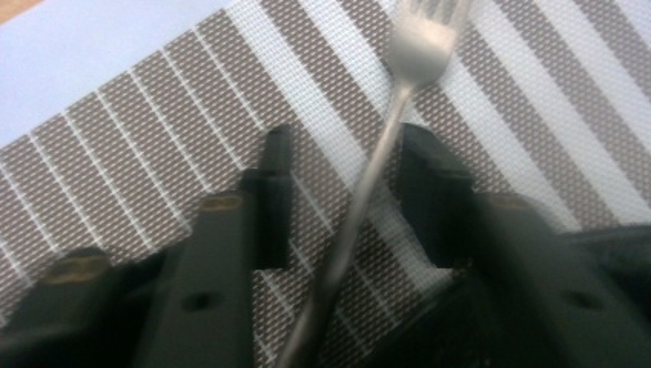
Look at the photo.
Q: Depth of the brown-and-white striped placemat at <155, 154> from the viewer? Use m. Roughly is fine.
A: 0.10 metres.
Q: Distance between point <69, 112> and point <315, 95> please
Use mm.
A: 77 millimetres.
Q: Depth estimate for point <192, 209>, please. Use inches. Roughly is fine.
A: 4 inches.
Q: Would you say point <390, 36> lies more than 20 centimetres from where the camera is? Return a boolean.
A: False
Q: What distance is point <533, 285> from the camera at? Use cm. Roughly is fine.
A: 5 centimetres.
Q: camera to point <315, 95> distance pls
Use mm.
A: 105 millimetres.
